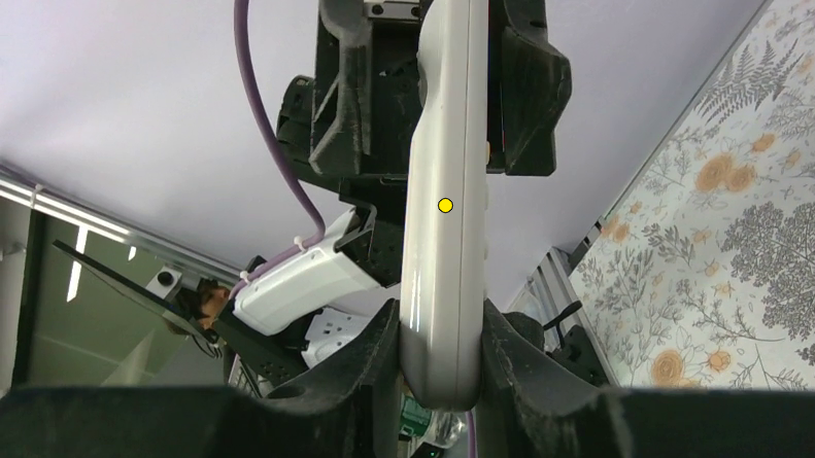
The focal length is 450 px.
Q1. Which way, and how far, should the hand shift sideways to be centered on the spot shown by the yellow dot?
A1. 0.2 cm right

